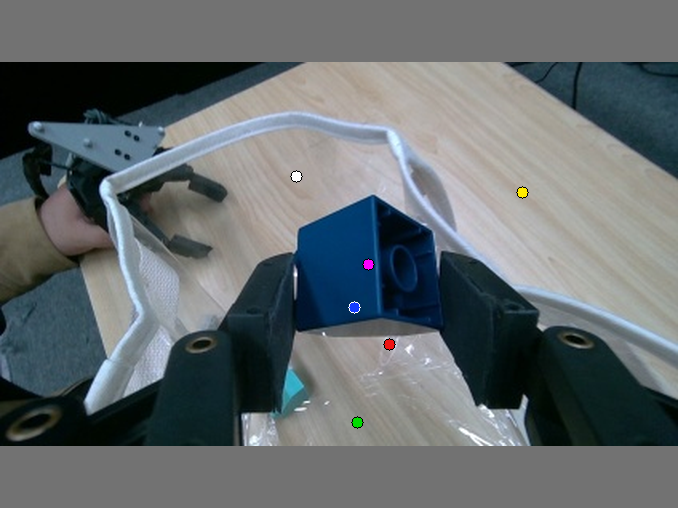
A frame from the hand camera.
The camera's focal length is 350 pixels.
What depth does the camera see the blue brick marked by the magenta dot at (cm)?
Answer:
8.6
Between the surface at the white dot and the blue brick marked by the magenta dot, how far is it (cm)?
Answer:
34.7
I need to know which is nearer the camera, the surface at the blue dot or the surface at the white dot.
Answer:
surface at the blue dot
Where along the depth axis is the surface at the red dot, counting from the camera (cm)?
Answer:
31.6
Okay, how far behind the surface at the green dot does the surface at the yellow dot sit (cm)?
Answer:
9.3
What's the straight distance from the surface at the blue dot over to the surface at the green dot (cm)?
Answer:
24.0
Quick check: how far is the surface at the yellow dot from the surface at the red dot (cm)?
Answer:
22.7
